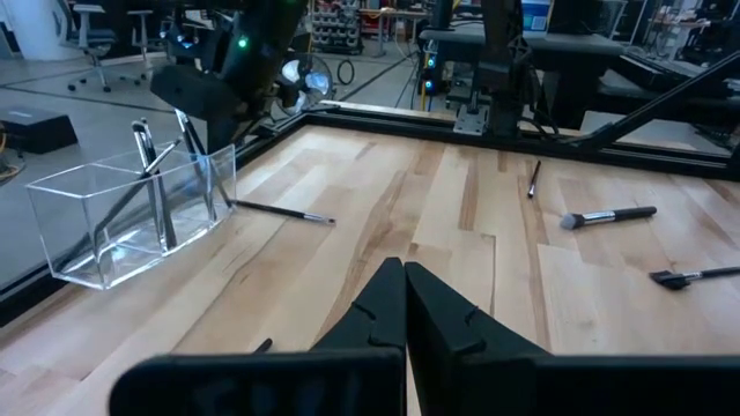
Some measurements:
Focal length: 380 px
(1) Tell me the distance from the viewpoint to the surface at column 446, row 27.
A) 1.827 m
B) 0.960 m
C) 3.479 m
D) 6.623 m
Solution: B
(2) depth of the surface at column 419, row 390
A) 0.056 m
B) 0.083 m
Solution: B
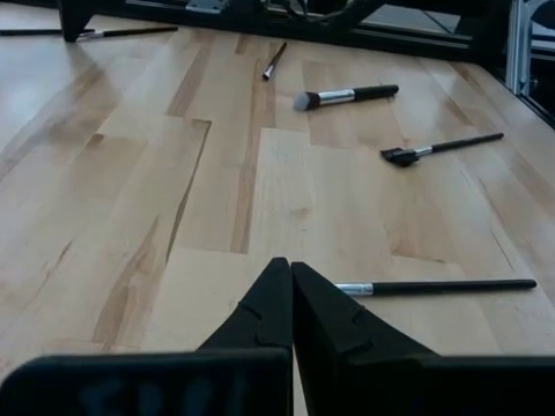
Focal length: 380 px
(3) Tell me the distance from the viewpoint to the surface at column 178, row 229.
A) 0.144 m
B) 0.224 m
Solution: B
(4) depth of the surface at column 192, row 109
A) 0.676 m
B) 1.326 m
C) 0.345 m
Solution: C
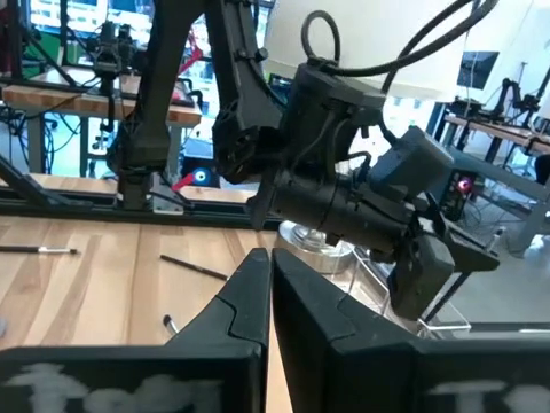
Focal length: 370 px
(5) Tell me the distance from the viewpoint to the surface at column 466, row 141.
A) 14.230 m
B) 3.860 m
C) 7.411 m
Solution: B
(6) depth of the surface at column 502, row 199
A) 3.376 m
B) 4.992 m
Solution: A
